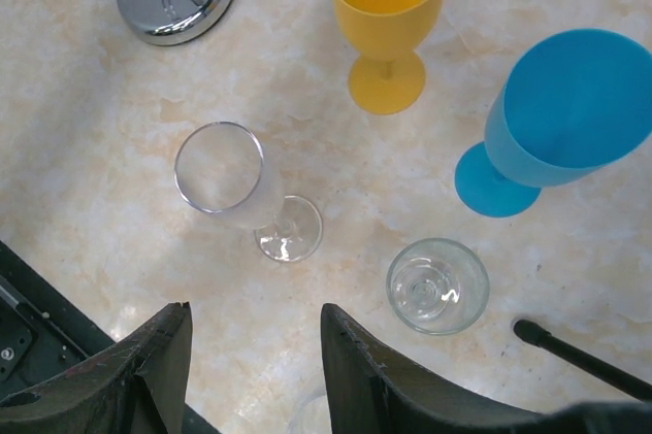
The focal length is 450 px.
If you stood facing the lens, would the yellow goblet located at (387, 26) be on your right compared to the blue goblet located at (575, 112)?
=> yes
Which direction, left or right in the image, do you nudge the yellow goblet located at (387, 26) to move it nearer the blue goblet located at (575, 112)?
=> right
If this image loads line by line from the top down, which of the blue goblet located at (575, 112) or the yellow goblet located at (387, 26) appears on screen first?
=> the yellow goblet
Trimming the image upward from its lower edge, which of the yellow goblet located at (387, 26) or the blue goblet located at (575, 112) is the last to be trimmed off?
=> the yellow goblet
